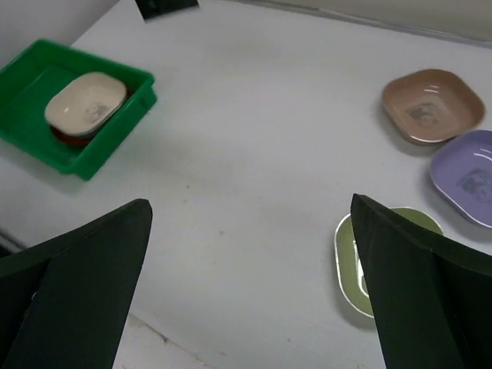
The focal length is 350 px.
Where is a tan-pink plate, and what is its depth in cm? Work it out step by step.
Location: (431, 103)
Opposite edges: (392, 121), (470, 89)
Size in the image = sqrt((470 - 392)^2 + (121 - 89)^2) = 84 px
Real size ≈ 14.0 cm
Distance from the camera = focal length * real size / size in the image = 350 * 14.0 / 84 = 58.3 cm
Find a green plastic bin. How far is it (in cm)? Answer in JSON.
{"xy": [16, 95], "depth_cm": 79.3}
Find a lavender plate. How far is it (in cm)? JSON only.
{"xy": [488, 176], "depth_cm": 52.1}
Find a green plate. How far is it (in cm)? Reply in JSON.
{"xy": [348, 265], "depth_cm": 47.9}
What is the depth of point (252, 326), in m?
0.461
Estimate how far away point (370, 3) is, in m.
0.747
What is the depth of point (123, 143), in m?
0.670
